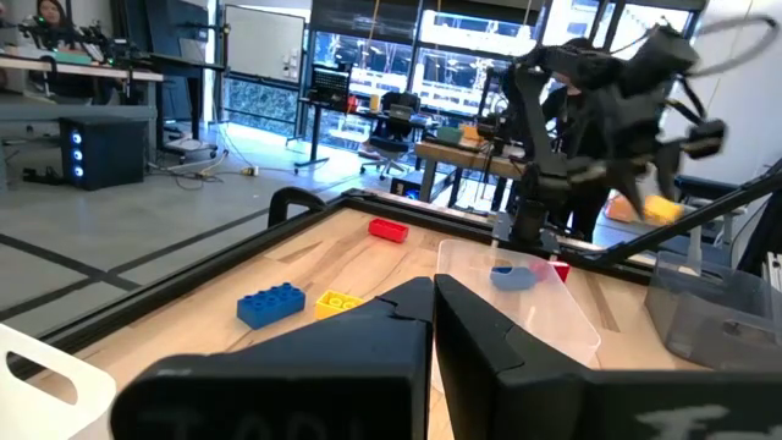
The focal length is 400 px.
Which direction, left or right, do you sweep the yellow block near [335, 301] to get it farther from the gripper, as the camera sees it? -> left
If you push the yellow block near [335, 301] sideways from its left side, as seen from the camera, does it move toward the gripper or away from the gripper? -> toward the gripper
